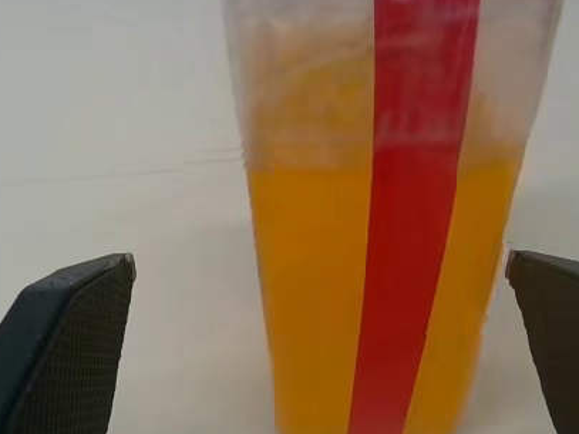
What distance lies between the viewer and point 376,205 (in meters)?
0.092

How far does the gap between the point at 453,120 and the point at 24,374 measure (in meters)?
0.068

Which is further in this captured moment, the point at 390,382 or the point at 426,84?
the point at 390,382

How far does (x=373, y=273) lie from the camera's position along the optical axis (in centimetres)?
10.0

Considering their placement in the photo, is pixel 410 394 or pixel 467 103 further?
pixel 410 394

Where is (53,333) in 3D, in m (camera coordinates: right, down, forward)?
(-0.029, 0.014, 0.068)

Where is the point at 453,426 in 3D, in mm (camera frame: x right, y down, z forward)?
(37, 48, 129)

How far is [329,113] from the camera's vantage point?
86 mm

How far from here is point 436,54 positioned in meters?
0.081

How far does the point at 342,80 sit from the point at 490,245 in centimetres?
4.0

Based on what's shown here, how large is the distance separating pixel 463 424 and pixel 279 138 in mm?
89

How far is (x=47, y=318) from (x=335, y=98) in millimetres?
50

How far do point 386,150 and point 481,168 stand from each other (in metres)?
0.016

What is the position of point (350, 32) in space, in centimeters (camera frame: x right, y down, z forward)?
(0.9, -2.6, 8.0)

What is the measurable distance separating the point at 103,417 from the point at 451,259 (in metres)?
0.063

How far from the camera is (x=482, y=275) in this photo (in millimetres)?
102

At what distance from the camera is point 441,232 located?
0.095 m

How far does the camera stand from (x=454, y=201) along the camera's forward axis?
9.2 cm

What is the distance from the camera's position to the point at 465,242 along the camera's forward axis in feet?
0.319

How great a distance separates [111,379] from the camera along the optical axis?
88 mm

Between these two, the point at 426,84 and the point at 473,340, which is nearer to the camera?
the point at 426,84
